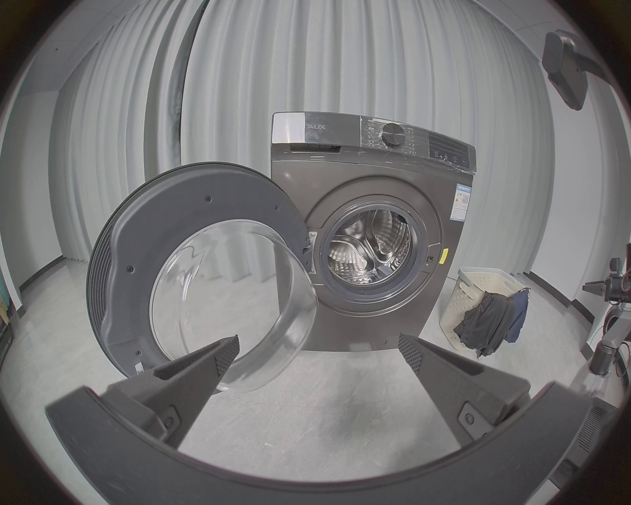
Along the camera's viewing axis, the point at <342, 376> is 569 millimeters out.
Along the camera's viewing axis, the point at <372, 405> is 456 millimeters out.
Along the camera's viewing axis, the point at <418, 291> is 530 millimeters out.
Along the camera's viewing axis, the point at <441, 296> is 1019 millimeters out.
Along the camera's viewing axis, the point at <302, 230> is 386 millimeters out.
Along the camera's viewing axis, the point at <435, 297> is 541 millimeters out.
